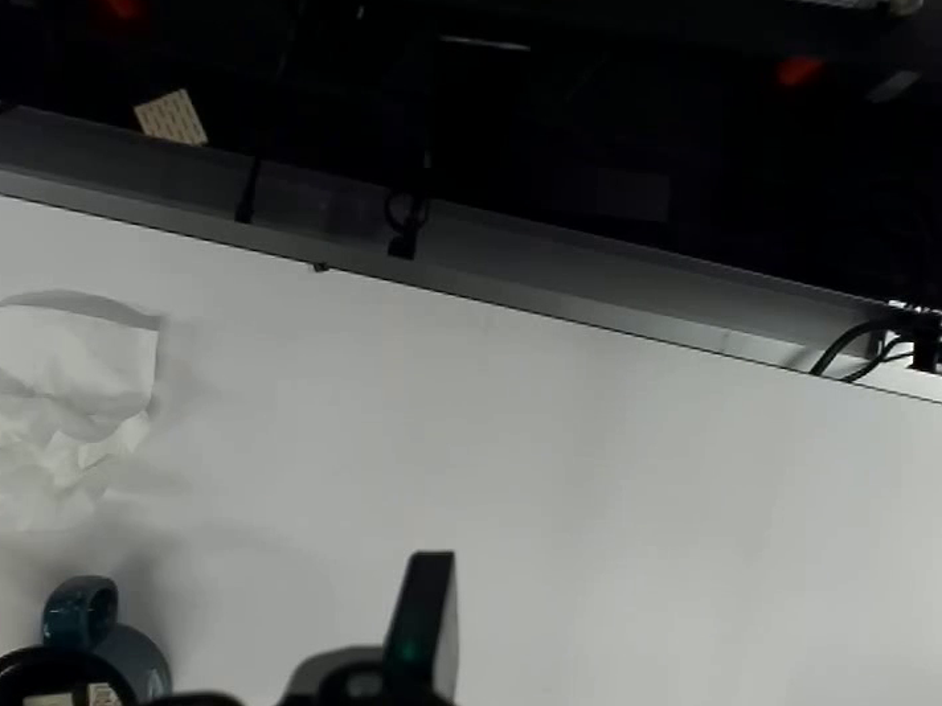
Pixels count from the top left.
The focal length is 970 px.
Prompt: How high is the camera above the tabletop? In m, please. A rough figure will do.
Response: Approx. 0.70 m

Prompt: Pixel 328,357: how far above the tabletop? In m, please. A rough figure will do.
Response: Approx. 0.00 m

